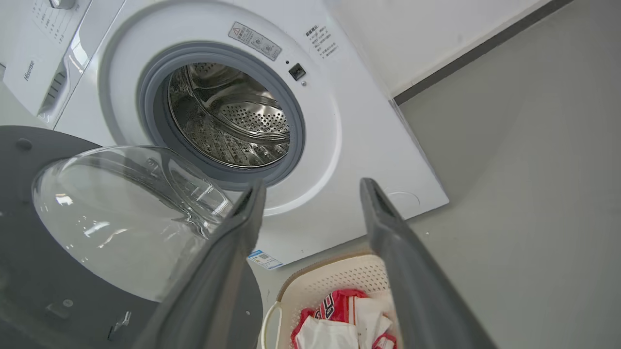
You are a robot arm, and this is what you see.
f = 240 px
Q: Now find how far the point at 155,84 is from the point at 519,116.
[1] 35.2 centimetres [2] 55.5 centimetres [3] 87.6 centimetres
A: [3] 87.6 centimetres
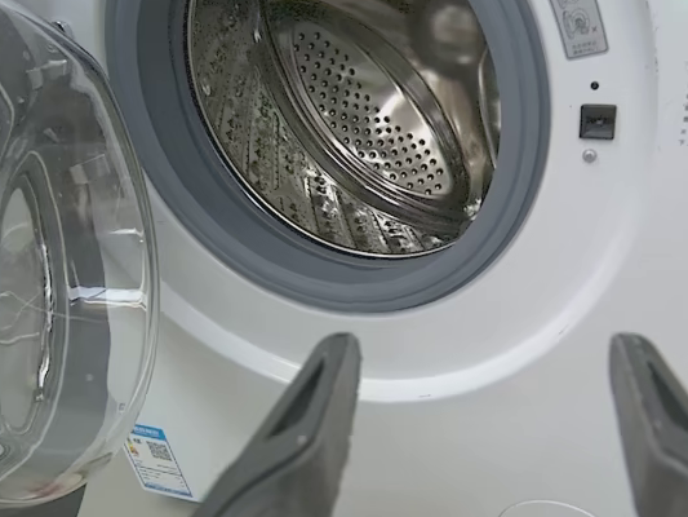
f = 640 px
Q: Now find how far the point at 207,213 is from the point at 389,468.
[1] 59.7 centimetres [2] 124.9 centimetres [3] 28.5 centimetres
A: [3] 28.5 centimetres
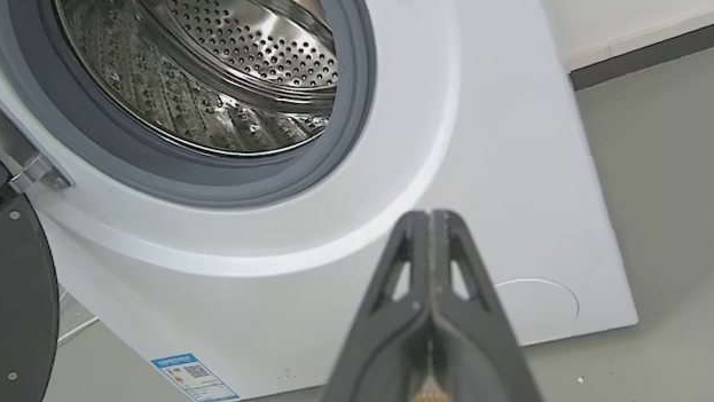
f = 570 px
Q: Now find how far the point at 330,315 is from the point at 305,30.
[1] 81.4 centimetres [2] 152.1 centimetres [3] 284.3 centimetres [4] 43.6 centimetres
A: [4] 43.6 centimetres
